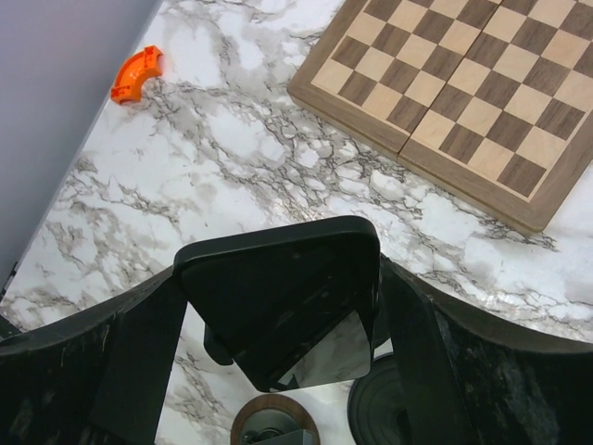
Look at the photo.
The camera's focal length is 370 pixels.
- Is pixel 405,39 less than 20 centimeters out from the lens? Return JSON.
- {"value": false}
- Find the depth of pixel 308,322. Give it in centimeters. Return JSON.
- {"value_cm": 15.4}
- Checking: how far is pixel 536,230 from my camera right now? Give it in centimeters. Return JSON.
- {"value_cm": 31.8}
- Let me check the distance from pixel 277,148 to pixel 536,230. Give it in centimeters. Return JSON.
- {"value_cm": 26.9}
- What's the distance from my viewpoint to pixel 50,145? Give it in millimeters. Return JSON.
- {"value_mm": 482}
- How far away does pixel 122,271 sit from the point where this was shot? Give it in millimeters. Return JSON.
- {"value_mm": 441}
